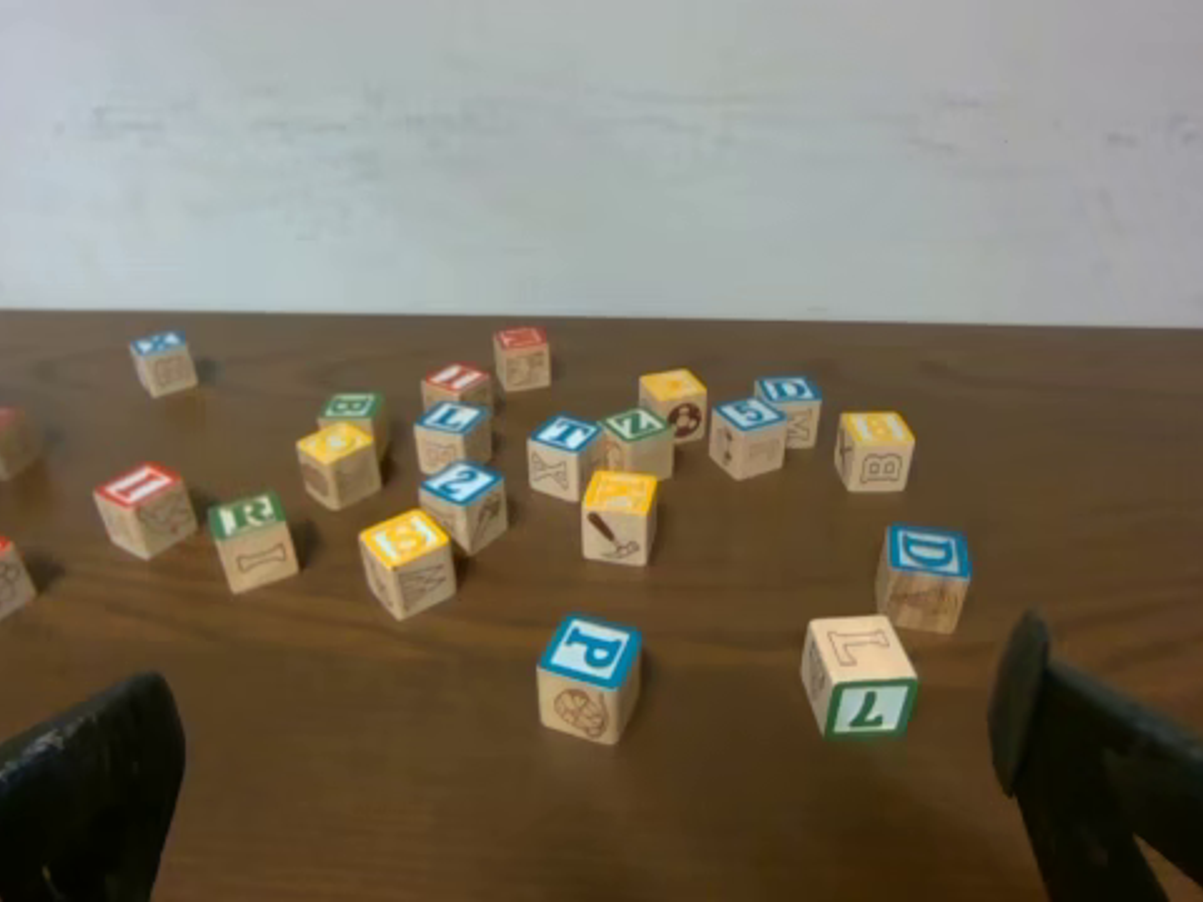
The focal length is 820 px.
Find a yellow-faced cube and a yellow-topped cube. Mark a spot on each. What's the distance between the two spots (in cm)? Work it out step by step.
Yellow-faced cube: pixel (404, 547), depth ≈ 34.3 cm
Yellow-topped cube: pixel (622, 492), depth ≈ 37.1 cm
Offset across the image ≈ 9.6 cm
Depth offset = 37.1 - 34.3 = 2.8 cm
Total distance = √(offset across the image² + depth offset²) = √(9.6² + 2.8²) = 10.0 cm
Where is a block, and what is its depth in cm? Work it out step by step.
Position in the image: (590, 667)
Opposite edges: (574, 736), (603, 622)
Size in pixels = √((603 - 574)² + (736 - 622)²) = 118 px
True size ≈ 4.2 cm
Depth = focal length × true size / size in pixels = 820 × 4.2 / 118 = 29.2 cm
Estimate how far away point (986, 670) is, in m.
0.32
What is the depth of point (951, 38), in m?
0.50
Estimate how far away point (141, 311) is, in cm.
66.0
